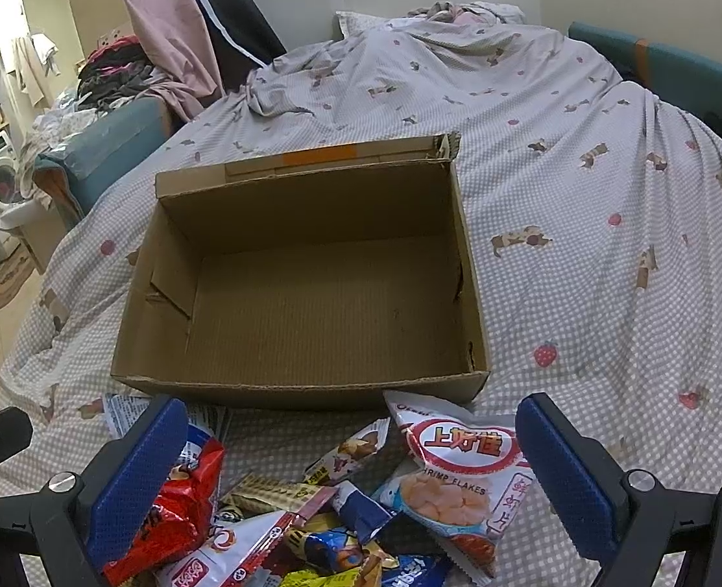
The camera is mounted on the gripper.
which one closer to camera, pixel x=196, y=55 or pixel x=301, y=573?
Pixel x=301, y=573.
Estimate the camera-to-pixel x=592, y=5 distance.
108 centimeters.
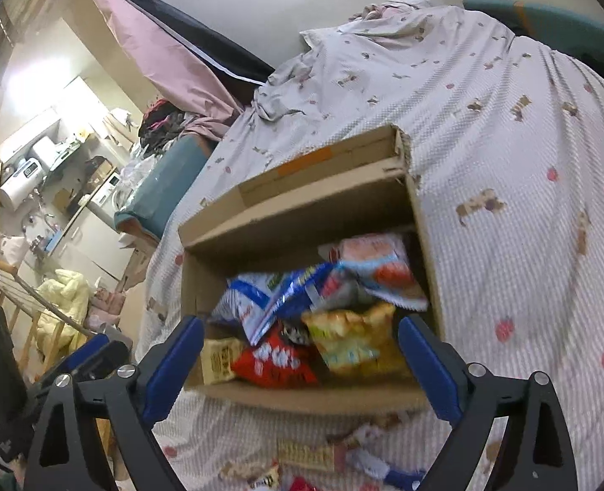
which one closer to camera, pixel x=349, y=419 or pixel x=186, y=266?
Pixel x=349, y=419.
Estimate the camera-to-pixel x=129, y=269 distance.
224 centimeters.
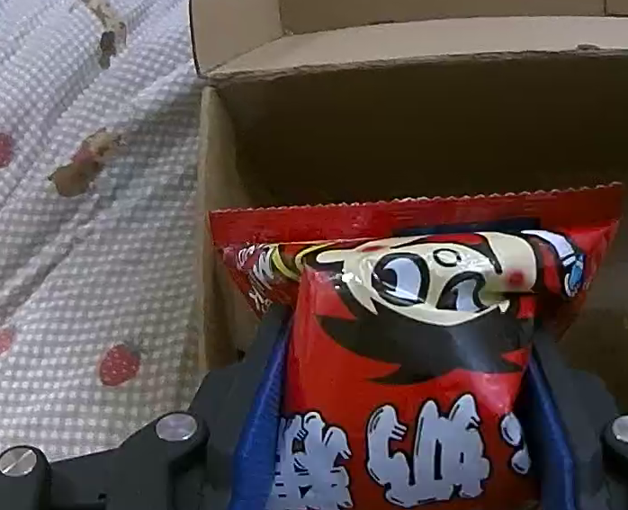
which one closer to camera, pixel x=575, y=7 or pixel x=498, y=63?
Pixel x=498, y=63.
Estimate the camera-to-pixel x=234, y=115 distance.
18 centimeters.
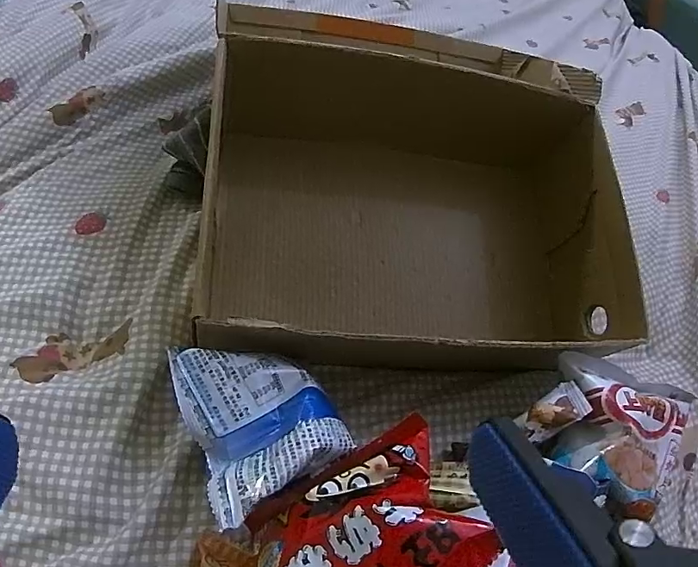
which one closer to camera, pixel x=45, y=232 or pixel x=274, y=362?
Pixel x=274, y=362.
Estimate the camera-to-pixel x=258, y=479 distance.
22 centimeters.
